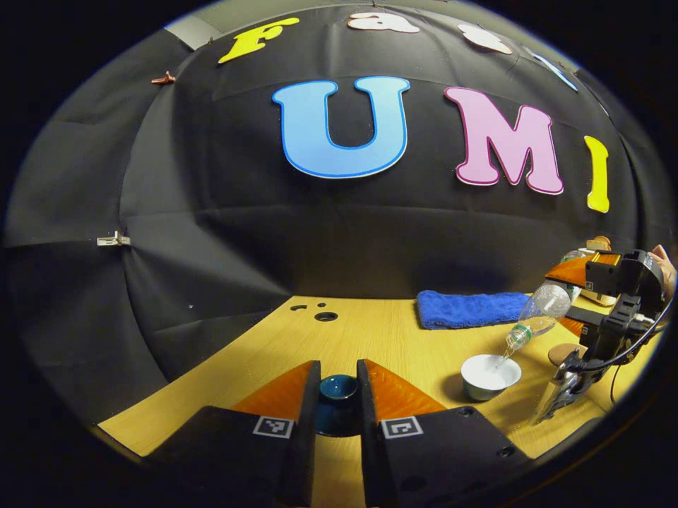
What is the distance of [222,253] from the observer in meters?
0.581

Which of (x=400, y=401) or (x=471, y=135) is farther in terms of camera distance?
(x=471, y=135)

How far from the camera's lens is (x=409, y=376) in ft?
0.833

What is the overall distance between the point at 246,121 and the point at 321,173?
0.873ft

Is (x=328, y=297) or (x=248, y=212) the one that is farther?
(x=328, y=297)

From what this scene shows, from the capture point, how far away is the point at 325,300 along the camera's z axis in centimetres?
61.2

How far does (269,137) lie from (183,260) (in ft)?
1.456

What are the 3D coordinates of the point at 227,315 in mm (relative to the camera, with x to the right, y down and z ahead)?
(-341, 213, 603)

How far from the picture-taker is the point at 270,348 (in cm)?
33.8

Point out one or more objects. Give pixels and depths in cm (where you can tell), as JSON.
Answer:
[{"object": "coaster", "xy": [563, 353]}, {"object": "lid", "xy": [337, 406], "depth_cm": 9.7}]

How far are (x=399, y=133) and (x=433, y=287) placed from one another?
42.5 cm

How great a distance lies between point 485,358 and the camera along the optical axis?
0.708 feet

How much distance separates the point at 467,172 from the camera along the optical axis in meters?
0.402

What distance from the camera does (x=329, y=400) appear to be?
0.331ft

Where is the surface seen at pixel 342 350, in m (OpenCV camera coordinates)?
(0.007, 0.184, 0.344)

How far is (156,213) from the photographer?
0.469 meters

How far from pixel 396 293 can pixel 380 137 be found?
43.4 cm
